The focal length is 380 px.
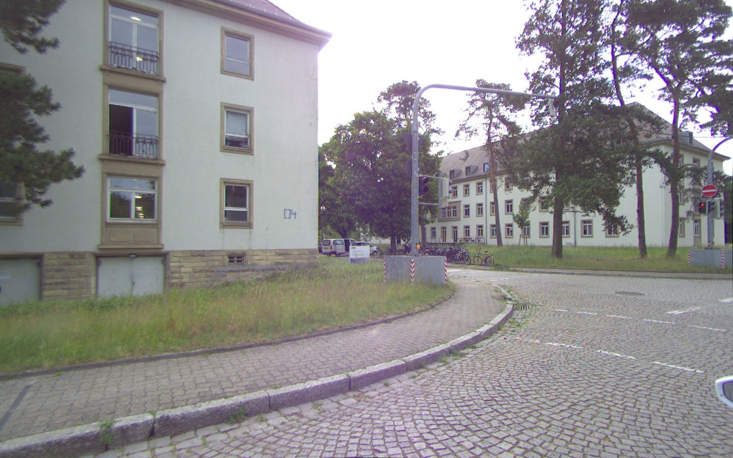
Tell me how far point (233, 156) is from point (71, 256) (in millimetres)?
7454

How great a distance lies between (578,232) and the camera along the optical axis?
48.2 metres

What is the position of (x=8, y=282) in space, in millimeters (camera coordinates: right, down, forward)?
(-13457, 1827, 14041)

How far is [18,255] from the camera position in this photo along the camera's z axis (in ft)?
46.6

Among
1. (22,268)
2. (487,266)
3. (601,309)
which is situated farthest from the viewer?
(487,266)

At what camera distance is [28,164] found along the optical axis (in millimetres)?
9786

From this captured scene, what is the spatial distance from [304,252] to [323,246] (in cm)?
2161

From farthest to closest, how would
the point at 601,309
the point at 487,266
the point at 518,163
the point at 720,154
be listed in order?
the point at 720,154 → the point at 518,163 → the point at 487,266 → the point at 601,309

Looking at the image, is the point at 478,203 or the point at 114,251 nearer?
the point at 114,251

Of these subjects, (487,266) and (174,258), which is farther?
(487,266)

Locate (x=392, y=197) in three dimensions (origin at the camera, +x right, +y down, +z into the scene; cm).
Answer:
(197, -278, 3190)

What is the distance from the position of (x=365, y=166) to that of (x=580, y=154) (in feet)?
58.6

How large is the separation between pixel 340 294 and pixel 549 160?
17911 mm

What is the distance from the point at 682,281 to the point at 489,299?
332 inches

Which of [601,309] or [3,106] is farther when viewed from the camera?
[3,106]

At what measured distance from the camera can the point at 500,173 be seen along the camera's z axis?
157 ft

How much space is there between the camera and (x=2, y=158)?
9639 mm

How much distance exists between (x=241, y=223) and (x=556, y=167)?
20.9 metres

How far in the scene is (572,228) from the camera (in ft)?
160

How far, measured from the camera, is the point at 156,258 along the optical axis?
54.1ft

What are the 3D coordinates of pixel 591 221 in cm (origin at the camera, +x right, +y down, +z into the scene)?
(2762, -121, 4684)

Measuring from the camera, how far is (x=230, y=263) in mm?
17724

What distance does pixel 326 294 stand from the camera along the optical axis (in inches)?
338
